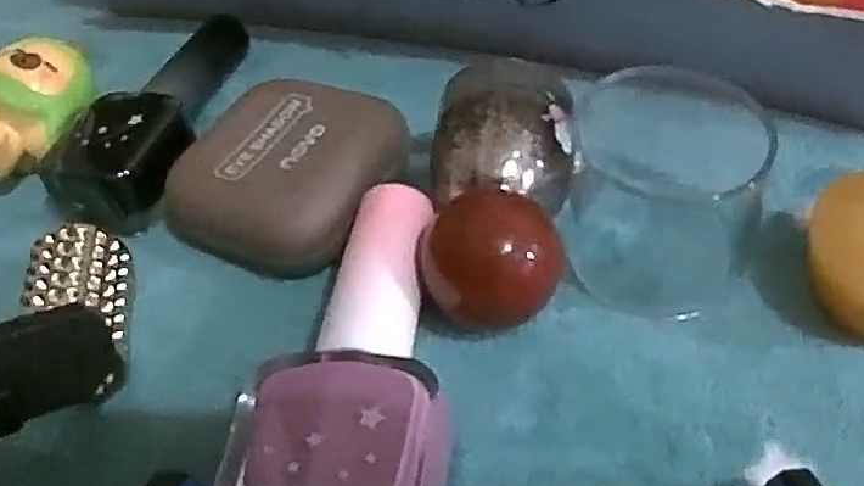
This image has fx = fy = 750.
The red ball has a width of 3 cm.
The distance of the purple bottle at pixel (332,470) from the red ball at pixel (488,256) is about 5 cm.
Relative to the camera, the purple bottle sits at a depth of 11 cm.
